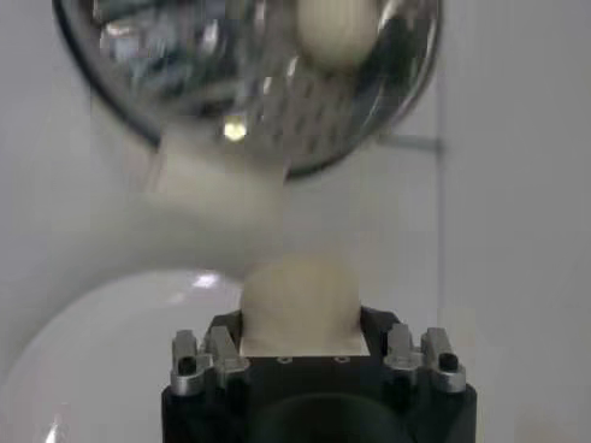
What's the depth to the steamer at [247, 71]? 0.353 meters
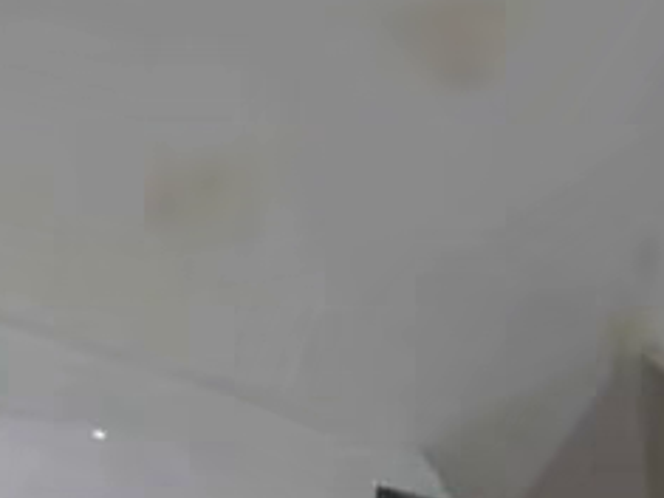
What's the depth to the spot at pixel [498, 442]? 0.806 meters
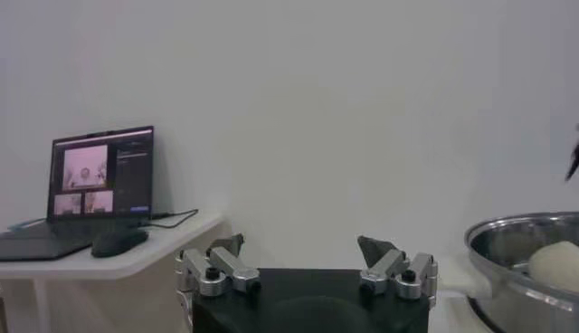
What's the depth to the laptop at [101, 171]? 0.834 meters
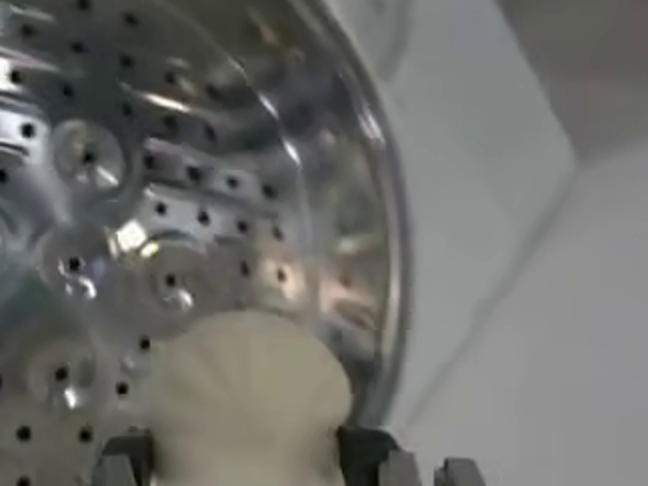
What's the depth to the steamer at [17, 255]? 0.283 meters
